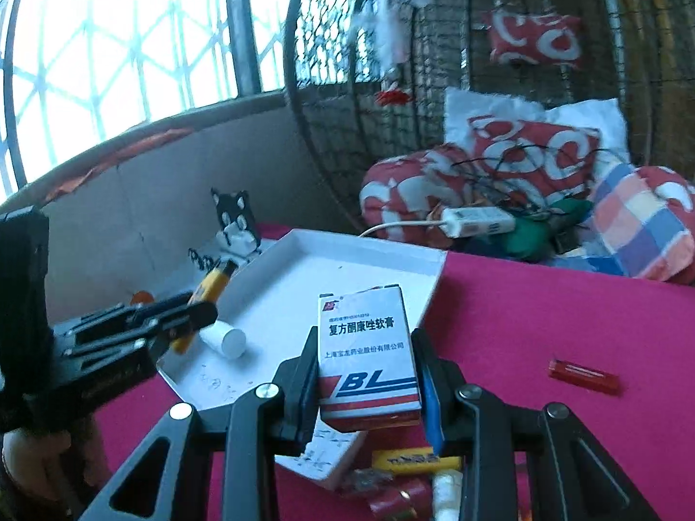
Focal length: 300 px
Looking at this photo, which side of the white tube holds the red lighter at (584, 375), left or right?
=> Right.
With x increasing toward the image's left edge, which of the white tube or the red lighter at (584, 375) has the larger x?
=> The white tube.
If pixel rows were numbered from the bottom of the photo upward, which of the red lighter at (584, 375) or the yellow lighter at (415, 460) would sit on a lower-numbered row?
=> The yellow lighter.
